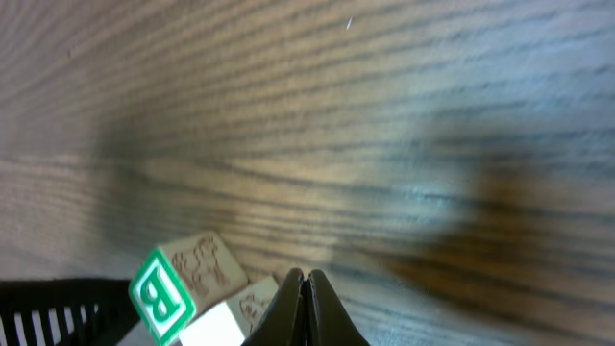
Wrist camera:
Question: When you look at this picture and think about how far things are from the camera, which would you say is nearer, point (158,120) or point (333,17)?
Answer: point (333,17)

Question: distance camera point (382,34)
(Unit: cm) Leave out the unit.
Answer: 10.5

Question: Guess how far point (23,128) is from the lens. (Unit: cm) Leave out the unit.
Answer: 23.1

Question: In three-dimensional space, how far apart are point (382,34) and point (97,242) in cm? Leave out the unit.
Answer: 19.8

Question: Point (97,242) is how far from the camera in cm? Leave out the unit.
Answer: 19.0

Question: camera to point (507,45) distance pls
(Unit: cm) Leave out the unit.
Answer: 8.8

